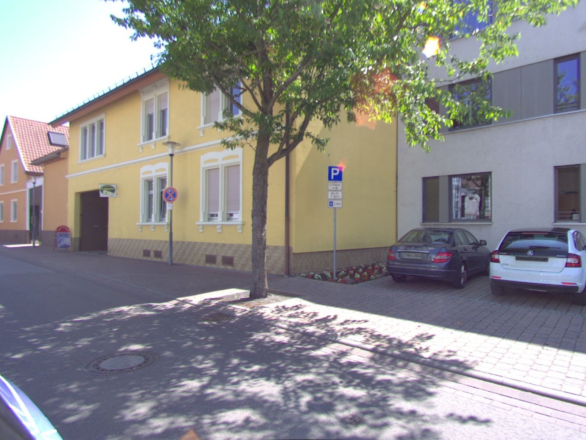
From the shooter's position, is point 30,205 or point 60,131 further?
point 60,131

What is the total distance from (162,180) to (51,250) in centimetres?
987

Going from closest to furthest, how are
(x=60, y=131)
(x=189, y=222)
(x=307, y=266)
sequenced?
(x=307, y=266) < (x=189, y=222) < (x=60, y=131)

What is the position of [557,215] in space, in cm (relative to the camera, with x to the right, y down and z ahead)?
(813, -15, 1088)

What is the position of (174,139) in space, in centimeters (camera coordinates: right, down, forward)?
(-457, -302, 1435)

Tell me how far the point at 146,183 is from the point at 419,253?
1239 cm

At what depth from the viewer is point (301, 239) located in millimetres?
10428

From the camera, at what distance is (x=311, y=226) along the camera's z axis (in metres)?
10.7

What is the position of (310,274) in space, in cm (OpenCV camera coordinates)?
(49, 147, 1021)

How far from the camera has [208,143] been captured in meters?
12.8

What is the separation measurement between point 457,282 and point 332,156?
5.26 m

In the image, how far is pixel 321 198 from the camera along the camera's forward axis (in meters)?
11.0

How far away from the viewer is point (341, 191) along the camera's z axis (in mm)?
10061

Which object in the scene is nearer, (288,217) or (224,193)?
(288,217)

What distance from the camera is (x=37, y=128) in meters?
32.2

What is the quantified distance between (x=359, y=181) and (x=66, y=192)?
1815 cm

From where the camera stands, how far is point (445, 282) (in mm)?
8994

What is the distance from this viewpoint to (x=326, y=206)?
11.2 meters

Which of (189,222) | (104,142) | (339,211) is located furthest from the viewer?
(104,142)

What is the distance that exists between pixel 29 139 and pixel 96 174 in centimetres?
1668

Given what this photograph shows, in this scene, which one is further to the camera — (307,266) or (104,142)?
(104,142)

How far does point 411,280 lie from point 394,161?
6.26m

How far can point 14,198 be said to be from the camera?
1191 inches
